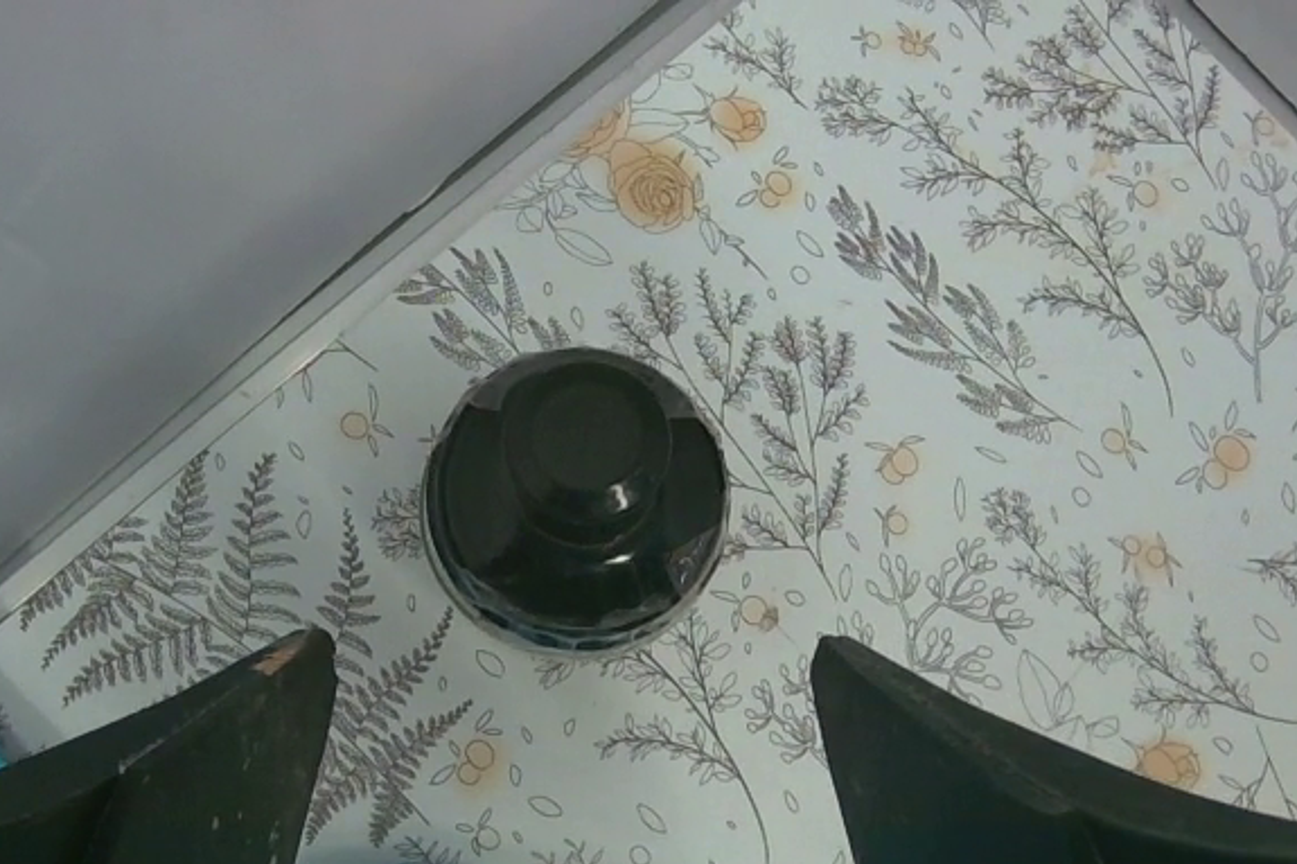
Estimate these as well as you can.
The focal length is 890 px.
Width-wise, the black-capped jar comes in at 5.6 centimeters.
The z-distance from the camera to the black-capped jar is 13.1 centimeters.
